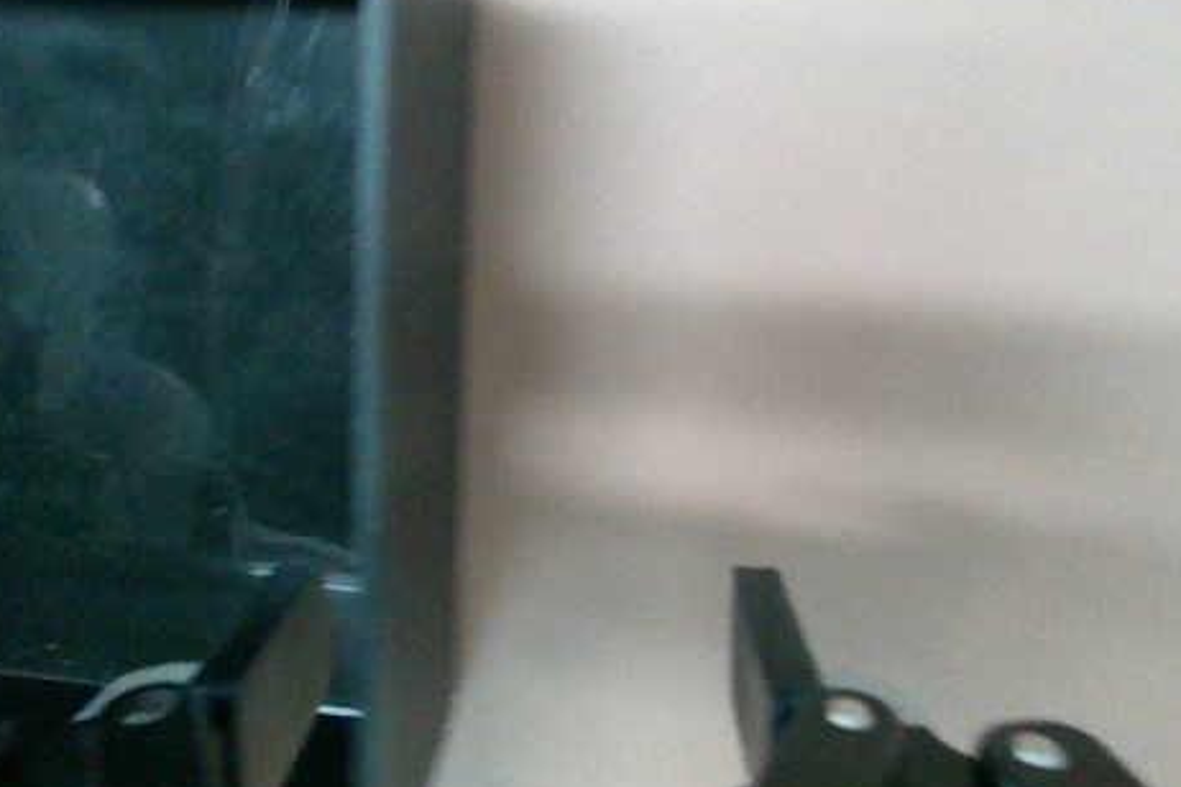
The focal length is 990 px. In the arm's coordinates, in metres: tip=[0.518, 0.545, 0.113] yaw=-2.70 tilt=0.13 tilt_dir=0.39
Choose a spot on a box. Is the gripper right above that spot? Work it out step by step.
Box: at (407, 404)
Going straight down, the gripper lands at: (612, 420)
Gap right in the picture ≈ -0.034 m
Gap up in the picture ≈ 0.024 m
Picture right, in the arm's axes = (cos(yaw), sin(yaw)) = (cos(-2.70), sin(-2.70)) = (-0.904, -0.427)
Picture up, in the arm's axes = (-sin(yaw), cos(yaw)) = (0.427, -0.904)
Move = gap right × picture right + gap up × picture up = -0.034 × (-0.904, -0.427) + 0.024 × (0.427, -0.904) = (0.041, -0.007) m
Target = tip + move = (0.518, 0.545) + (0.041, -0.007) = (0.559, 0.538) m
Length of the move = √(0.041² + (-0.007)²) = 0.042 m
Lined up (within 0.02 m)? 0.042 ≥ 0.02, so no
